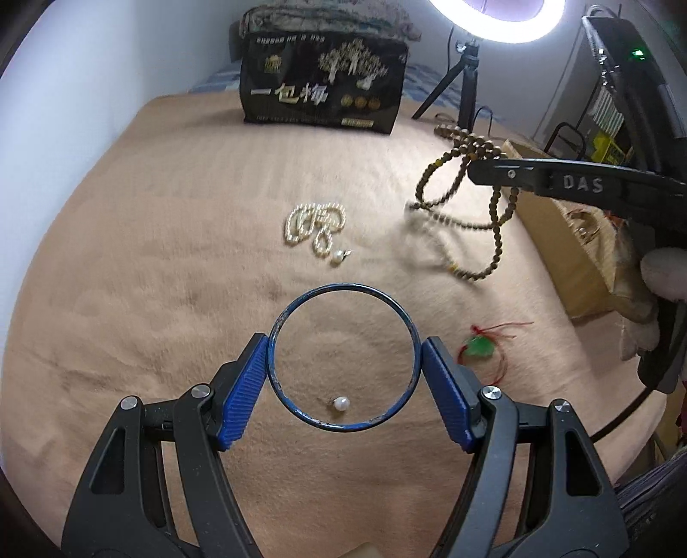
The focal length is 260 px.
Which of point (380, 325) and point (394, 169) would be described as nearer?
point (380, 325)

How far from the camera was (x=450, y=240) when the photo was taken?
0.24 meters

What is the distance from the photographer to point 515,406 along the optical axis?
0.206 ft

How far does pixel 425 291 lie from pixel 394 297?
27 mm

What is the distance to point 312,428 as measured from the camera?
13.5 cm

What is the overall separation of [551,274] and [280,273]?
0.28 metres

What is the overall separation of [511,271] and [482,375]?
12.0 centimetres

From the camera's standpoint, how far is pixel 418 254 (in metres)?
0.22

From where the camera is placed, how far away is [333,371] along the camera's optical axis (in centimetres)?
15.8

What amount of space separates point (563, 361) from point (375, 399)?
0.19 metres

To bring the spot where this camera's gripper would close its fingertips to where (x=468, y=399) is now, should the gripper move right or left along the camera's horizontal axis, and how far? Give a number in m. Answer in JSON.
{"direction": "right", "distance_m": 0.039}

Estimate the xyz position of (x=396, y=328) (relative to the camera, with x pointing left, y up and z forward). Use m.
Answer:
(-0.036, -0.040, 0.179)

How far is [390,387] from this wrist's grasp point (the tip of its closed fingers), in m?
0.06

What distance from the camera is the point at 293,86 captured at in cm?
30.3

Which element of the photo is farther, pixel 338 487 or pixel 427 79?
pixel 427 79

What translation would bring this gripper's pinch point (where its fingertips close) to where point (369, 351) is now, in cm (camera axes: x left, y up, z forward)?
(-1.7, -1.8, 3.8)

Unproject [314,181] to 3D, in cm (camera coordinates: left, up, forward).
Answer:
(3.1, 9.3, 26.2)

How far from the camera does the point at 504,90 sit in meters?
1.30

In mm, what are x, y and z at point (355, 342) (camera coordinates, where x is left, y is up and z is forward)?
(-7, -47, 171)

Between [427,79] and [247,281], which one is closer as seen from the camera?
[247,281]

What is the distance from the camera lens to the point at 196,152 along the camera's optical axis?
0.28m

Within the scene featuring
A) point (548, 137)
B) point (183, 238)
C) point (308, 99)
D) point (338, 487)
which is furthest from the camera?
point (548, 137)

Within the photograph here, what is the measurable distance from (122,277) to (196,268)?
0.07 meters

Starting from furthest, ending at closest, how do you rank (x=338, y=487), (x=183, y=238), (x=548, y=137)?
(x=548, y=137), (x=183, y=238), (x=338, y=487)

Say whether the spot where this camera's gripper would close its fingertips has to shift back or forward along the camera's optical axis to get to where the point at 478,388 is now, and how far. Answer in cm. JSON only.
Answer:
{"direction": "back", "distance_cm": 5.3}

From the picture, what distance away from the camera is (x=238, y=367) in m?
0.09

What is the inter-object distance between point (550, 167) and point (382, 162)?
23.9 cm
